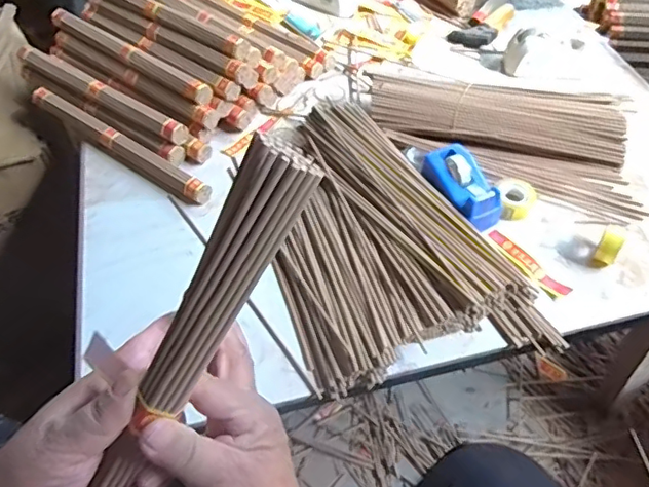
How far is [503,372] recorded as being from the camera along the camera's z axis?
1005 millimetres

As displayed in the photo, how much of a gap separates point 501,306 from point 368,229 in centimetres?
16.0

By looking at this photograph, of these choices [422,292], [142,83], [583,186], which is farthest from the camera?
[142,83]

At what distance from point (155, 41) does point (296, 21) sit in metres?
0.242

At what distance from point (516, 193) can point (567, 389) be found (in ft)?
1.561

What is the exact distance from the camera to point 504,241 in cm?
63.6

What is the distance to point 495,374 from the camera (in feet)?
3.298

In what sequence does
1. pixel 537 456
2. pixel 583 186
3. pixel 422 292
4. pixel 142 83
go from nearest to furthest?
pixel 422 292 < pixel 583 186 < pixel 142 83 < pixel 537 456

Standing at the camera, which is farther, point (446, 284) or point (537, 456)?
point (537, 456)

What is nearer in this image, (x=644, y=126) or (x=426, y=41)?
(x=644, y=126)

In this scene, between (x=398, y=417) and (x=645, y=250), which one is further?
(x=398, y=417)

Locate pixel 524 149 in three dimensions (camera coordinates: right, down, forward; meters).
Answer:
(0.251, -0.118, 0.717)

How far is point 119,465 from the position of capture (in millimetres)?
301

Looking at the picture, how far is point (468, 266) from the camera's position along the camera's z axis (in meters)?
0.571

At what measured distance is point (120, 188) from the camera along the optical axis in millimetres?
710

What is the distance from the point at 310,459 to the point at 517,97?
631mm

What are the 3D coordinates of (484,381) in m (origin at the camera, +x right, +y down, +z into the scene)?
(0.280, 0.242, 1.003)

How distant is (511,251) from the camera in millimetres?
629

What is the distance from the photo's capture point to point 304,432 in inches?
37.47

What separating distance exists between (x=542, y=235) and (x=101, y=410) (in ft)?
1.681

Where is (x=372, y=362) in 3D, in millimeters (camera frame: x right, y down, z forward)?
(44, 109, 531)

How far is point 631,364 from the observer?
2.678 ft

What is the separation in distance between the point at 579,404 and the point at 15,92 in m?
1.016
